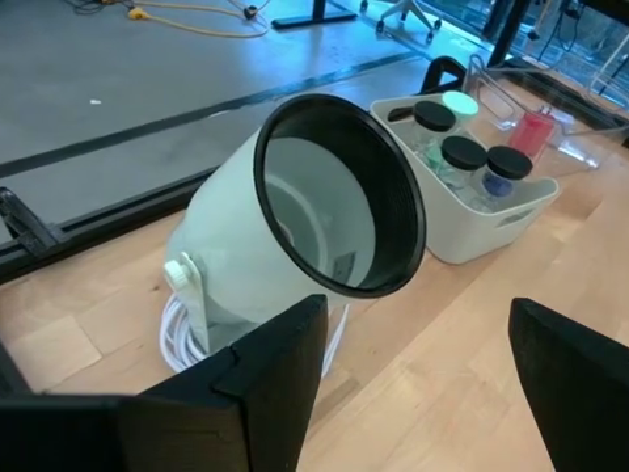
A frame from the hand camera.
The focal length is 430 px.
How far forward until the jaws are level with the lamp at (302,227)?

Approx. 7.6 inches

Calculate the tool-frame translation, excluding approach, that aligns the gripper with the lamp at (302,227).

Left 2.6 inches / down 1.6 inches

